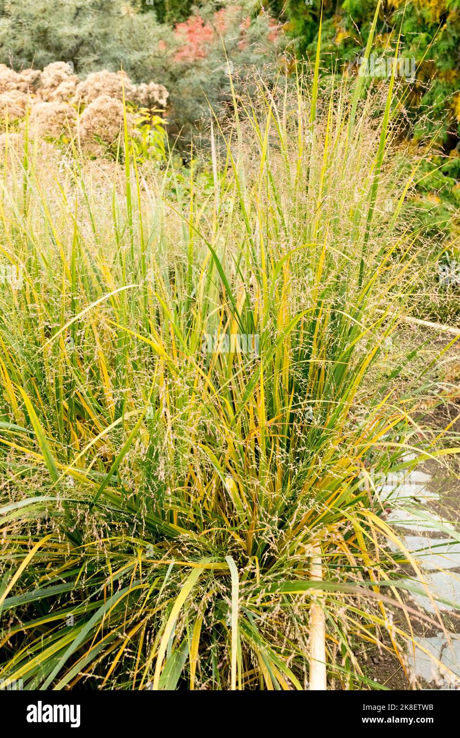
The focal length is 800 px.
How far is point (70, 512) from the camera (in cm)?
197.7
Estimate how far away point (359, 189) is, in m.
2.251
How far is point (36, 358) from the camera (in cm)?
222.8
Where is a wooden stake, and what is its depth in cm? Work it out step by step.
Location: (317, 628)
Edges: (316, 546), (317, 689)
Size in the image = √((317 − 316)² + (689 − 546)²) = 143 px
Actual size ≈ 33.0 cm
Distance from the camera = focal length × actual size / size in the image = 800 × 33.0 / 143 = 184.6 cm
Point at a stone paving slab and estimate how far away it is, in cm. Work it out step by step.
Location: (418, 522)
Edges: (388, 515), (454, 528)
Size in the image = √((454 − 388)² + (528 − 515)²) = 67 px
Actual size ≈ 19.4 cm
Distance from the camera = focal length × actual size / size in the image = 800 × 19.4 / 67 = 231.6 cm
